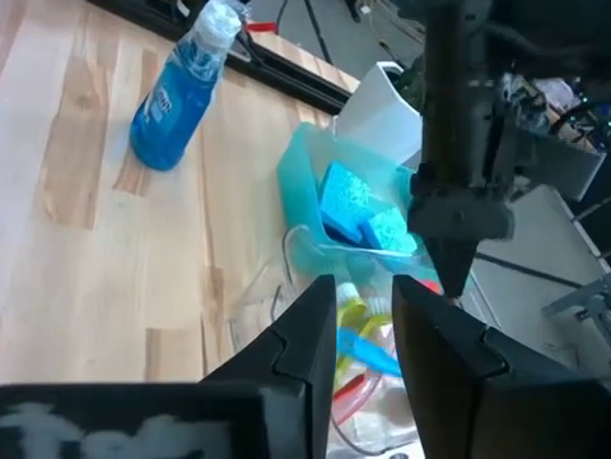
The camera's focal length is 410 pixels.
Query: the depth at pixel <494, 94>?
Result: 25.0 cm
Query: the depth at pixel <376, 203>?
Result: 60.8 cm
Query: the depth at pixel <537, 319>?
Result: 266.1 cm
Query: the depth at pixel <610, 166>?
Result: 419.5 cm
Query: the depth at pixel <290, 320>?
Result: 8.1 cm
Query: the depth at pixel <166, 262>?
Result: 36.6 cm
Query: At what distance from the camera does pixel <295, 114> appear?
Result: 64.8 cm
